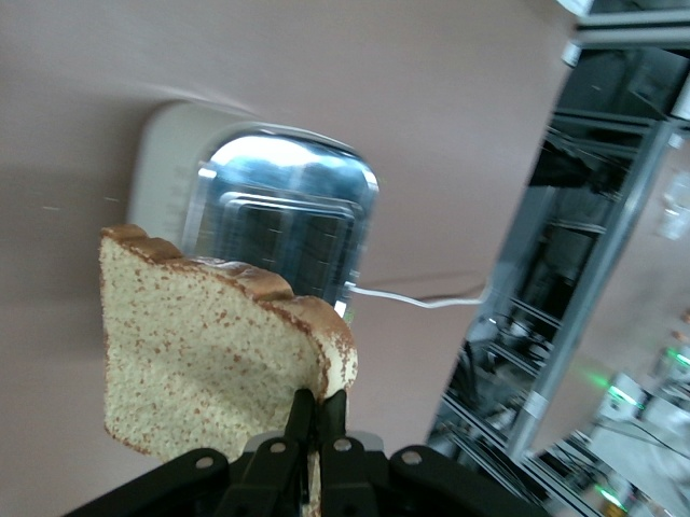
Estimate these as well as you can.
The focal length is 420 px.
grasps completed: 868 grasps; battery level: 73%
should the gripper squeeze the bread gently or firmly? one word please gently
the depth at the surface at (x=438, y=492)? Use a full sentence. The camera is separated from the surface at (x=438, y=492) by 9.6 centimetres.
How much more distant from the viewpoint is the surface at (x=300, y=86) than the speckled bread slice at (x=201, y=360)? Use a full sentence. The distance from the camera to the surface at (x=300, y=86) exceeds that to the speckled bread slice at (x=201, y=360) by 28.2 centimetres.
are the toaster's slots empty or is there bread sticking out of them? the slots look empty, with no bread sticking out.
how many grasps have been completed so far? 868 grasps
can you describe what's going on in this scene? a black gripper is holding a slice of speckled bread over a pale surface, with a white and shiny metal toaster just behind it. off to the right there's a metal frame with cables and some equipment with green lights.
